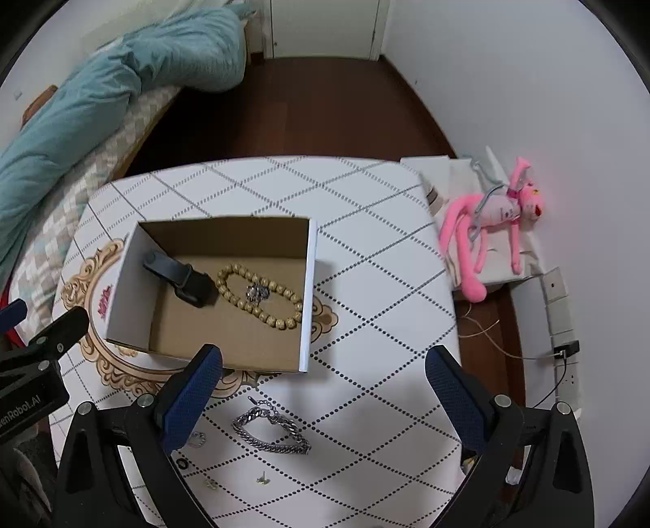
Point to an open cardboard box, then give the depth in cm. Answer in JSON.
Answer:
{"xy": [309, 292], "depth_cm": 17.3}

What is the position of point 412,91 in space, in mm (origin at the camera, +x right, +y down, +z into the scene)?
(533, -1097, 1128)

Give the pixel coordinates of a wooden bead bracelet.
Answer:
(264, 296)

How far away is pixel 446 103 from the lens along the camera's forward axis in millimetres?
844

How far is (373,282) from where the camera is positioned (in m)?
0.255

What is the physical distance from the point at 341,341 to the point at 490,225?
23.54 inches

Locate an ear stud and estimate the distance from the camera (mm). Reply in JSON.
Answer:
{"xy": [263, 479], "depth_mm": 173}

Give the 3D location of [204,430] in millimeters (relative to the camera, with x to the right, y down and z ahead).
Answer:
(-115, 149, 188)

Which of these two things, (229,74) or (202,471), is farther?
(229,74)

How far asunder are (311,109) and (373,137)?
368 millimetres

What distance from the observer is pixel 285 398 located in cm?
20.8

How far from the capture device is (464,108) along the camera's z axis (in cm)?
73.0

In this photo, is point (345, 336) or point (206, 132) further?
point (206, 132)

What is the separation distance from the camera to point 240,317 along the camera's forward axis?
0.760 ft

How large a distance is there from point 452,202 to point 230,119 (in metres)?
1.096

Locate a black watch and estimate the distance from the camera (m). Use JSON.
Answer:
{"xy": [183, 278], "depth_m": 0.197}

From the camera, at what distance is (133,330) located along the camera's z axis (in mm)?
185

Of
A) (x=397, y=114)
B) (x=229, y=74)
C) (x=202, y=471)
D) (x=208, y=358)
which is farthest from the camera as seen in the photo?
(x=397, y=114)

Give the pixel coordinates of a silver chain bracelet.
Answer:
(269, 432)

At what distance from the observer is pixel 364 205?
0.959 feet

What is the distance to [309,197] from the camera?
292 mm

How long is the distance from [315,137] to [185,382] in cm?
111.4

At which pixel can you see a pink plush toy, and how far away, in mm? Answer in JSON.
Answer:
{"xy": [487, 228], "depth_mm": 593}
